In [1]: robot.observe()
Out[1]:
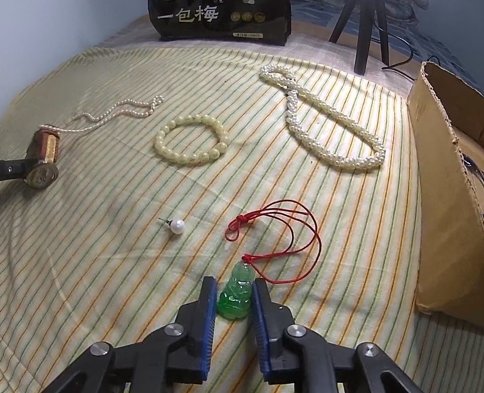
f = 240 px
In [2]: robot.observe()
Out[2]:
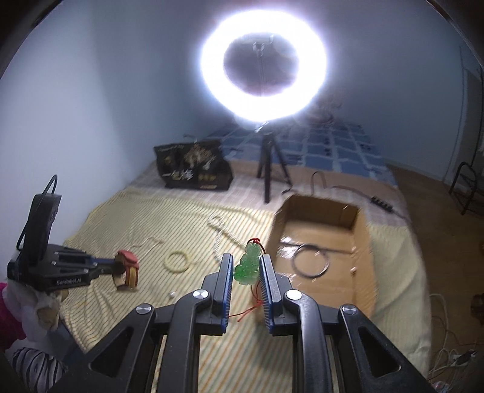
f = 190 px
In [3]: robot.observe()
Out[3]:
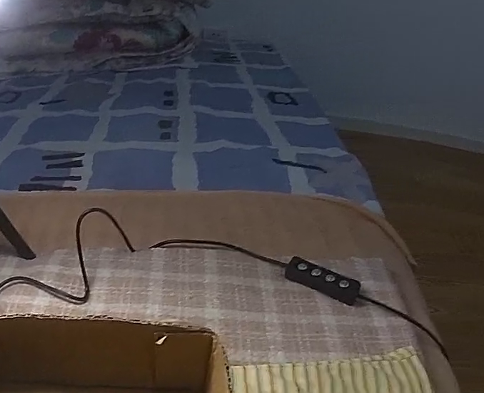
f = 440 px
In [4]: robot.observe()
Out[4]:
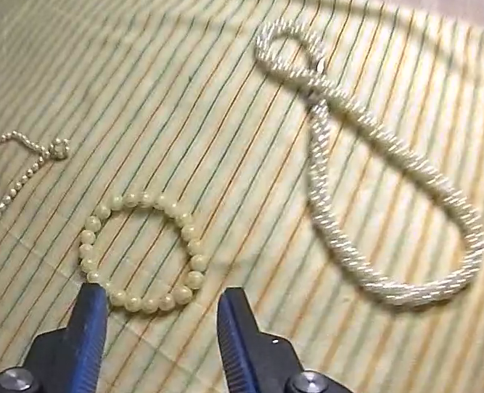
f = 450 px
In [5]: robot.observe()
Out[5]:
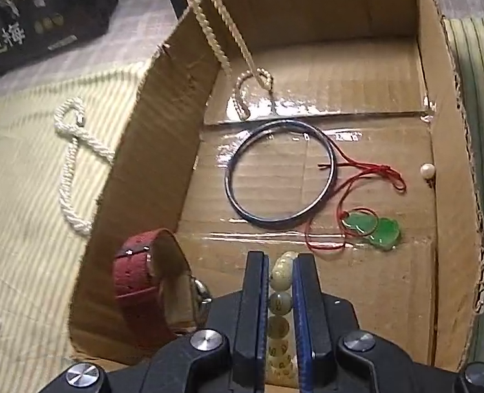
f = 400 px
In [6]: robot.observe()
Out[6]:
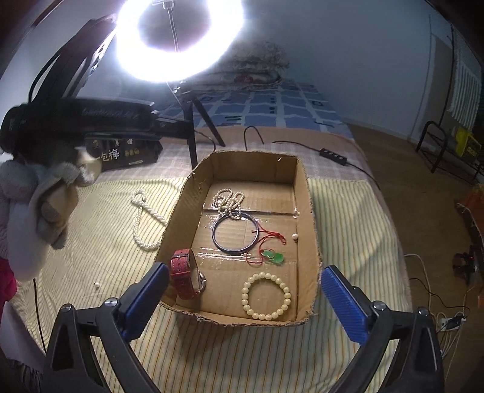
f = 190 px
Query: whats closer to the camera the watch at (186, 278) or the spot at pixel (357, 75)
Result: The watch at (186, 278)
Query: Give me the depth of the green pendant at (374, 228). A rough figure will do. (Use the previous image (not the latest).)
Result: 0.20 m
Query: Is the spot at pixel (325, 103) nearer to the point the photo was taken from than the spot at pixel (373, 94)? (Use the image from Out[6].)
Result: Yes
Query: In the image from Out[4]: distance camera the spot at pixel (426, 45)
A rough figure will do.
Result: 0.23 m
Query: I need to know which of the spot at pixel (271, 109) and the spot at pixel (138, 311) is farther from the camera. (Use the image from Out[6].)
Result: The spot at pixel (271, 109)
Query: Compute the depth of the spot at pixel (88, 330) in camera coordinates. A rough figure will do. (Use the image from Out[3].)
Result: 0.25 m
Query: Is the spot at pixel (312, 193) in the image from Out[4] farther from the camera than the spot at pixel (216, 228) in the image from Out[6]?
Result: No
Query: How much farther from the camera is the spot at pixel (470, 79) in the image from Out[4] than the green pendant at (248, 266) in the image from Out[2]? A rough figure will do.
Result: 0.09 m
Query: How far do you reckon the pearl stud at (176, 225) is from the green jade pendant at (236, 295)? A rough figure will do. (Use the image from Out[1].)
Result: 0.05 m
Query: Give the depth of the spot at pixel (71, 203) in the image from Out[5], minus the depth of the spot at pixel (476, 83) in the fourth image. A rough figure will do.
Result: 0.08 m
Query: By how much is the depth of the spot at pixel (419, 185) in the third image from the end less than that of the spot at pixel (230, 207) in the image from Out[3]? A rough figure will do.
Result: 0.29 m
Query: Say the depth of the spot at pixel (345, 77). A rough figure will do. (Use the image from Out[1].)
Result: 0.24 m
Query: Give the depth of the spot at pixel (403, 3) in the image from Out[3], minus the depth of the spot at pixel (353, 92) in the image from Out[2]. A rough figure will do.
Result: 0.35 m
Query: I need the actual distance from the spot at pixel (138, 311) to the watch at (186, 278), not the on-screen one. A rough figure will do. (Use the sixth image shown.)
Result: 0.11 m
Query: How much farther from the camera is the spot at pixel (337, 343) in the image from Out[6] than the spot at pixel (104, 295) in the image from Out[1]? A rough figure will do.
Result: 0.05 m
